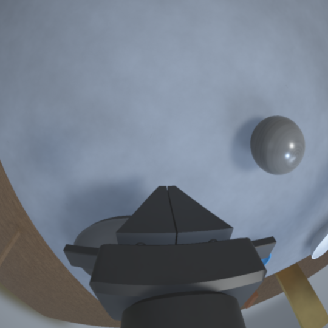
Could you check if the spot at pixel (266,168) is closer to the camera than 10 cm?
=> No.
